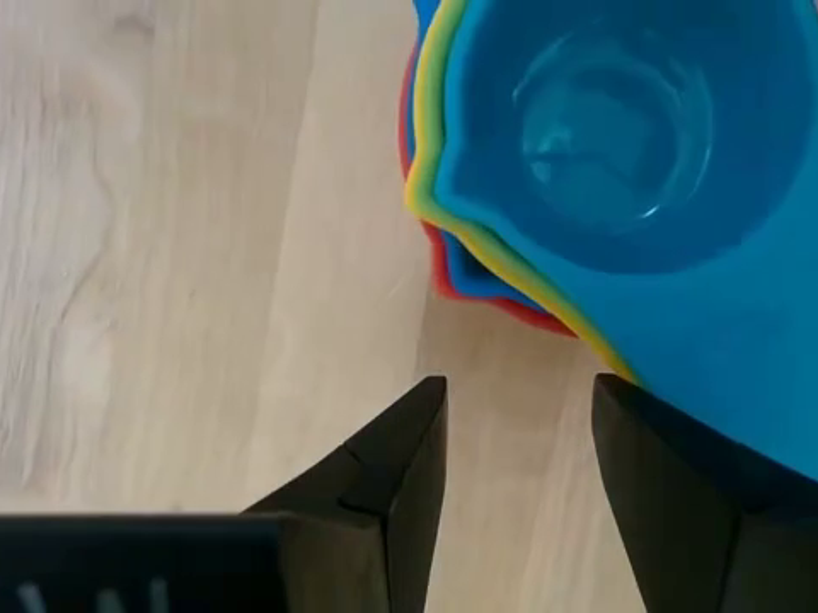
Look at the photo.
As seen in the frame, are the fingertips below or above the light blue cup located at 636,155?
below
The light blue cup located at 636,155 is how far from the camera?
0.114 metres
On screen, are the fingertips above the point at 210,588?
yes
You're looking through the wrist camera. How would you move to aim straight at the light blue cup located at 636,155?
0.024 metres right and 0.047 metres up
